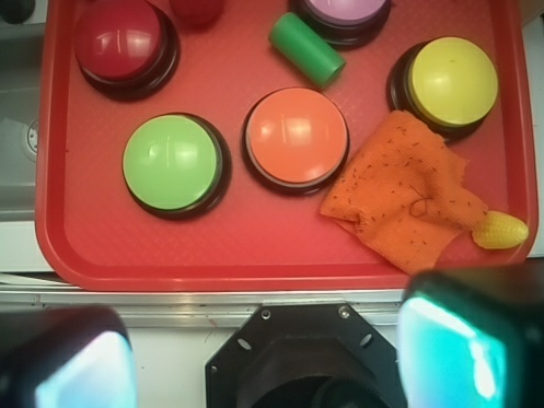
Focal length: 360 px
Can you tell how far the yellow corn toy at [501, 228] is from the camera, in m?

It's 0.278 m away.

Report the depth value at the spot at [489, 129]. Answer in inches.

11.8 in or so.

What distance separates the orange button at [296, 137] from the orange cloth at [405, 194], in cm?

I get 9.8 cm.

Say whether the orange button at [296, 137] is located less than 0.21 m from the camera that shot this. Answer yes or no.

No.

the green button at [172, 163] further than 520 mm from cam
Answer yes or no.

No.

